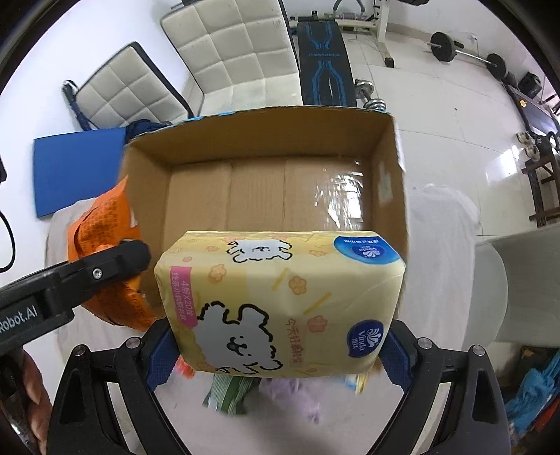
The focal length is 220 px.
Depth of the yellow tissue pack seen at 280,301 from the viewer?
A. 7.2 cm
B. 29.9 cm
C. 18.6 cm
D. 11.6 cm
A
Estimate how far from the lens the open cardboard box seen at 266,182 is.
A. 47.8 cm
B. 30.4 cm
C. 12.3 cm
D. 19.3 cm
B
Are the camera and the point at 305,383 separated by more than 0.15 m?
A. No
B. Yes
B
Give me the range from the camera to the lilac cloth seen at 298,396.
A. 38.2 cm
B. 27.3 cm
B
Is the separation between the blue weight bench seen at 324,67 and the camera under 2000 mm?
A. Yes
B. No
A
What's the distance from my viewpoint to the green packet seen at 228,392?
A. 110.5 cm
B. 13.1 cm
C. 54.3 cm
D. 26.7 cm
D
